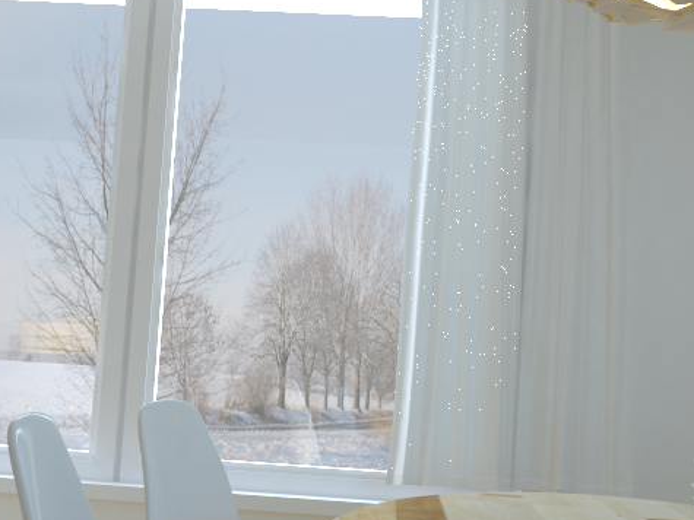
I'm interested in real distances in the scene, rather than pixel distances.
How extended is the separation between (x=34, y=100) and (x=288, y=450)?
5.03 ft

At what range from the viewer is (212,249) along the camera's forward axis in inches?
178

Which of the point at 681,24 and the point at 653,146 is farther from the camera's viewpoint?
the point at 653,146

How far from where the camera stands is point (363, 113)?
4.53m

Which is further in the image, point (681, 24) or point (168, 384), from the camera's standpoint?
point (168, 384)

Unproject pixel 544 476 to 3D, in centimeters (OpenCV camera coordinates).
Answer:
(63, 70, 422)

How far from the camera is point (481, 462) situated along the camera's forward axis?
4.21 m

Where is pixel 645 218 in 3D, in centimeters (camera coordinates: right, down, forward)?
(100, -14, 438)

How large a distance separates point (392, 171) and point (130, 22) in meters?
1.07

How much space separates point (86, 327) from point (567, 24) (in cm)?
196

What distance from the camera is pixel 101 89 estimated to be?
4.57 metres

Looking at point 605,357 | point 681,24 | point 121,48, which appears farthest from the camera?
point 121,48

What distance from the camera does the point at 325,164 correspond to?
452 centimetres

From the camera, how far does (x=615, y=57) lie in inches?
171

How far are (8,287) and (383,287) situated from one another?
1.32m

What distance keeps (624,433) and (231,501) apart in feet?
5.79

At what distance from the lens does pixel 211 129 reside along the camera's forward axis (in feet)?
14.9

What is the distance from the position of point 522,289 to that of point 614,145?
57 cm

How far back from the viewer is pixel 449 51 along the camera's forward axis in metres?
4.42

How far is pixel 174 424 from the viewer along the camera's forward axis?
2816 mm

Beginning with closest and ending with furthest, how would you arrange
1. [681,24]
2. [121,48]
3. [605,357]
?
[681,24]
[605,357]
[121,48]

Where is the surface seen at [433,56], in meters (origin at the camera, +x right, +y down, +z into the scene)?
(0.29, -0.69, 4.38)
